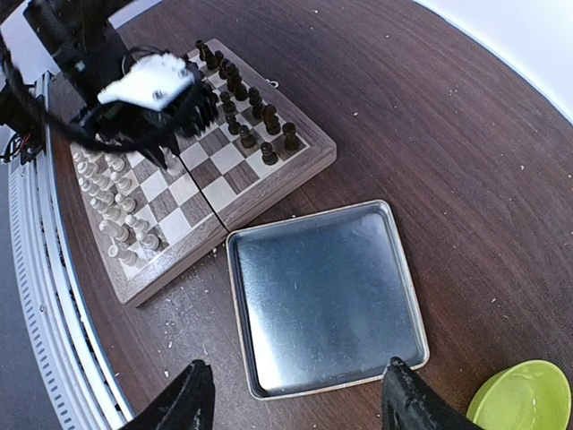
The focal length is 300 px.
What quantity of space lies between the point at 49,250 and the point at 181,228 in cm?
24.6

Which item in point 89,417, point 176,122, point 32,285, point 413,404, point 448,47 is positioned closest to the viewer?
point 413,404

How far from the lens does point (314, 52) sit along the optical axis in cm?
40.7

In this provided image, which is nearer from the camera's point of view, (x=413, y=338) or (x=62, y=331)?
(x=413, y=338)

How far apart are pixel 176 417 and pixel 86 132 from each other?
8.28 inches

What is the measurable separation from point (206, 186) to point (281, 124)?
108 mm

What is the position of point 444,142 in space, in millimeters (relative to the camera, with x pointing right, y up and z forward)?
(183, 84, 326)

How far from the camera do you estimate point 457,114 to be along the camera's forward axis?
339mm

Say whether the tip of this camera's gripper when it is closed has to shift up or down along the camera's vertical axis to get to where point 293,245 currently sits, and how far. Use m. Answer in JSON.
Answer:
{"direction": "up", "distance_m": 0.023}

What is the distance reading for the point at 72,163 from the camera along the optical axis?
0.398 m

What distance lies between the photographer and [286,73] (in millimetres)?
397

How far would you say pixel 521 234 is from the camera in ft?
0.895

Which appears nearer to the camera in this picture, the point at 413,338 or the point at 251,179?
the point at 413,338

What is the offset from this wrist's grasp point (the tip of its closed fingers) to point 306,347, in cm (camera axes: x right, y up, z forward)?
(1.3, -7.1, 17.4)

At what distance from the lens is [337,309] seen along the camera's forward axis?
0.275 metres

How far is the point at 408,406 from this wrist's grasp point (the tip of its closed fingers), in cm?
3.9

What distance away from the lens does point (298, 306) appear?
281mm

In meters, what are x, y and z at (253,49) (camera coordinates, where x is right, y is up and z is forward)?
(-0.058, 0.255, 0.427)

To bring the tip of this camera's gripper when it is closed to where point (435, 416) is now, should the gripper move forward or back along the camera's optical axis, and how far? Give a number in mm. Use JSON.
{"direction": "back", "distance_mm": 37}

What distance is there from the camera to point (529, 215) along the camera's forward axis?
0.278 m

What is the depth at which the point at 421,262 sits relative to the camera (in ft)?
0.920

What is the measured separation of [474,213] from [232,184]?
0.263 metres

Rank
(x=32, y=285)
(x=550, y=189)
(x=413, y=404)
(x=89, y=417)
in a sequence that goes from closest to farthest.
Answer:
(x=413, y=404)
(x=89, y=417)
(x=550, y=189)
(x=32, y=285)

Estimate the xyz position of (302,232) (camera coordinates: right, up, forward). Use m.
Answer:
(0.011, -0.020, 0.306)

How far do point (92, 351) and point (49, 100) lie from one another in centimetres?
54.2

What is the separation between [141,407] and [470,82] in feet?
1.926
